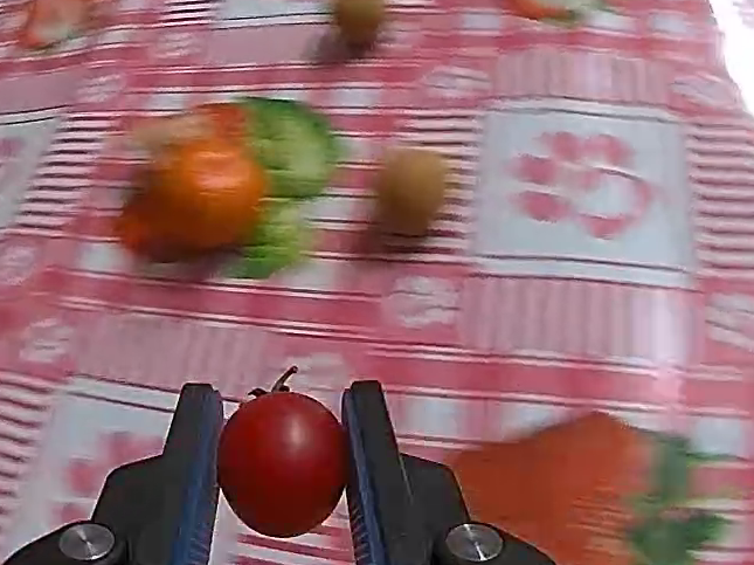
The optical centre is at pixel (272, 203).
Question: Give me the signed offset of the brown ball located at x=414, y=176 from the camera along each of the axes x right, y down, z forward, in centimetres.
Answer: 3.9, -1.2, 20.9

